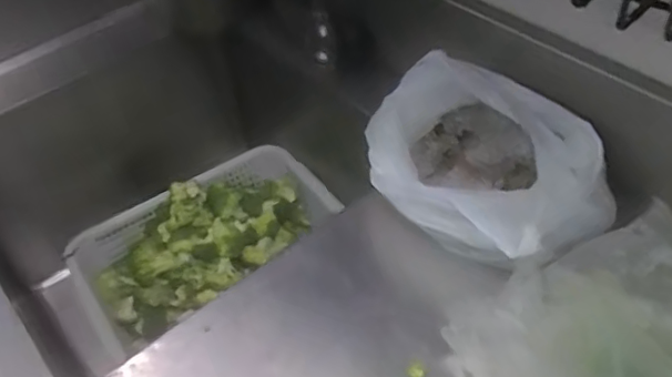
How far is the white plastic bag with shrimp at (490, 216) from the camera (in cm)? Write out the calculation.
Opposite edges: (376, 110), (605, 230)
Actual span ≈ 30.1 cm
Span in the image = √((605 - 376)² + (230 - 110)²) = 259 px
Focal length ≈ 630 px
Distance from the camera = focal length · actual span / span in the image = 630 · 30.1 / 259 = 73.2 cm
